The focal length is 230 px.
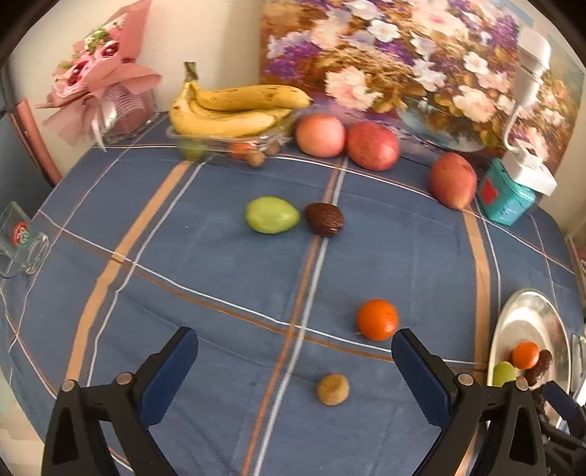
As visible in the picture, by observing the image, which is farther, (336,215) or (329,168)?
(329,168)

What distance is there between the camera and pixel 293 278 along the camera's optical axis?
219 mm

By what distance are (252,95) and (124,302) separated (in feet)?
0.981

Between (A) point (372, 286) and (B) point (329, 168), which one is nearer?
(A) point (372, 286)

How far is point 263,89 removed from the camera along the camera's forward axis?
26.7 cm

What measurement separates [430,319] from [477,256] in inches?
4.75

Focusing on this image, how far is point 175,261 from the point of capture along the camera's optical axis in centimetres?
22.6

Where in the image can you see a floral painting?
(422,69)

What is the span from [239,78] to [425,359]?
50.7 centimetres

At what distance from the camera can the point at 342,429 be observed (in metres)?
0.139

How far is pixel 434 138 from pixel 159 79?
1.561 feet

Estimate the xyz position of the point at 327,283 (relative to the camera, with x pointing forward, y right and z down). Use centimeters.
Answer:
(21.6, 3.3, 4.3)

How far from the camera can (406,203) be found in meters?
0.278

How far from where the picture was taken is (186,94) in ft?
0.941

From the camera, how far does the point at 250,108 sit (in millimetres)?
291

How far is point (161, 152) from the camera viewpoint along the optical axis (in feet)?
1.150

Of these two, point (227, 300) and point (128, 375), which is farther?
point (227, 300)

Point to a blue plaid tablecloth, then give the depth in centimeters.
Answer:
(213,266), 22.4 centimeters

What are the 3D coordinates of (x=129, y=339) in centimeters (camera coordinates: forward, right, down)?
(17.3, -16.3, 9.6)
